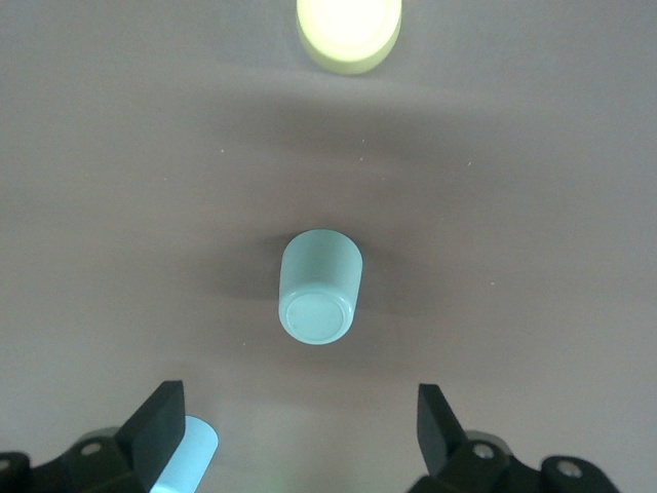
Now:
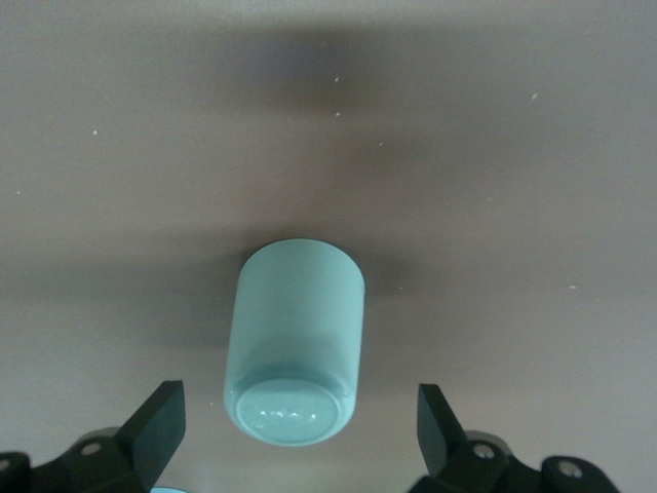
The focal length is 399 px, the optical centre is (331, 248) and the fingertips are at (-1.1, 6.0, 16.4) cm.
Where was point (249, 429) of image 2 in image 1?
[291, 327]
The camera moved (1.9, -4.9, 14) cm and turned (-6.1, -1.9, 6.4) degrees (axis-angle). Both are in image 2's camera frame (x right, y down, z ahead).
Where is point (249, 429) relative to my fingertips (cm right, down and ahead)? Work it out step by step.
Same point in image 1: (291, 327)
Lens distortion: small
Corrected for the turn = (291, 327) rotated by (6.1, 1.9, -6.4) degrees = (311, 287)
Parallax in y = 287 − 429 = -142 px
Pixels from centre = 287 − 248 = 39 px
Depth = (focal length × move down − pixels from centre × move ahead) ÷ parallax = (399 × (-4.9) − 39 × 14) ÷ (-142) = (-1955.1 − 546) ÷ (-142) = -2501.1 ÷ (-142) = 17.6 cm
Right of the camera = (x − centre x) × depth ÷ focal length = (249 − 331) × 17.6 ÷ 399 = -3.6 cm
Down from the camera = (y − centre y) × depth ÷ focal length = (429 − 248) × 17.6 ÷ 399 = 8.0 cm
Offset = (right, down, depth) − fingertips = (-3.6, 8.0, 17.6) − (-1.1, 6.0, 16.4) = (-2.5, 2.0, 1.2) cm
Between the fingers? no
